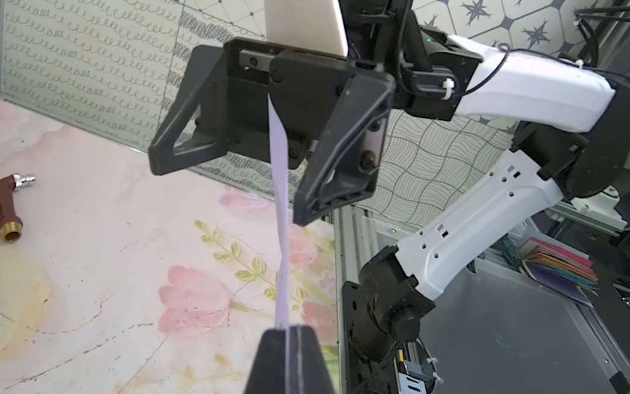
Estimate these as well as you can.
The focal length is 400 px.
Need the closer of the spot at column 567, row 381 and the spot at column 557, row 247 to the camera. the spot at column 567, row 381
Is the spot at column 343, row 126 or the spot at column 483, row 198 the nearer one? the spot at column 343, row 126
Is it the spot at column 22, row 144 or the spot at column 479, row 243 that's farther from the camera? the spot at column 22, row 144
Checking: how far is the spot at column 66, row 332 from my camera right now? approx. 47.4 centimetres
